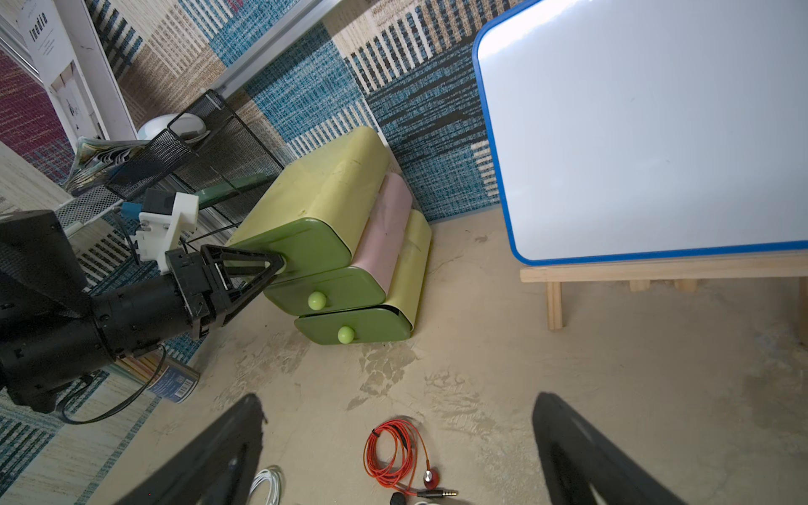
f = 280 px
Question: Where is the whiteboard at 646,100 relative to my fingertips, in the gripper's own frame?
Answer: Right: 0.179 m; up: 0.087 m; forward: 0.169 m.

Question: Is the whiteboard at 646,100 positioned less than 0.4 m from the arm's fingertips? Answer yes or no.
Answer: Yes.

